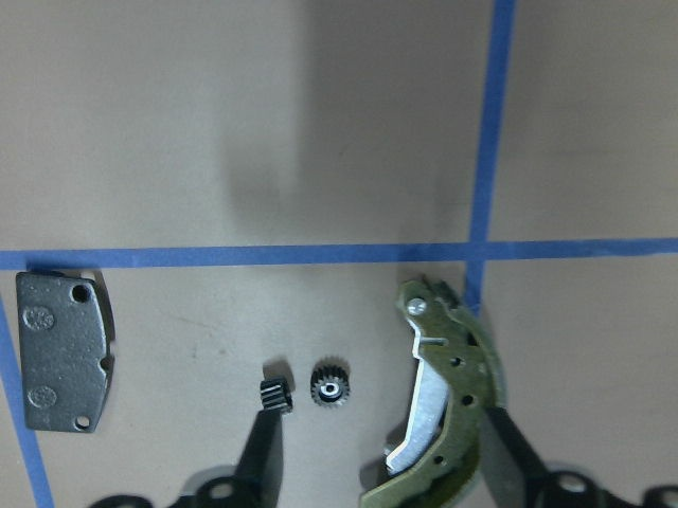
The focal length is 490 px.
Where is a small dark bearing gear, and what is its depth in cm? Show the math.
Position in the image: (331, 391)
Edges: (329, 365), (329, 406)
Size in the image = 406 − 365 = 41 px
Actual size ≈ 2.3 cm
Distance from the camera = focal length × actual size / size in the image = 490 × 2.3 / 41 = 27.5 cm
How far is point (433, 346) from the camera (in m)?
0.25
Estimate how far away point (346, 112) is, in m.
0.22
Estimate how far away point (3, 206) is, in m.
0.22
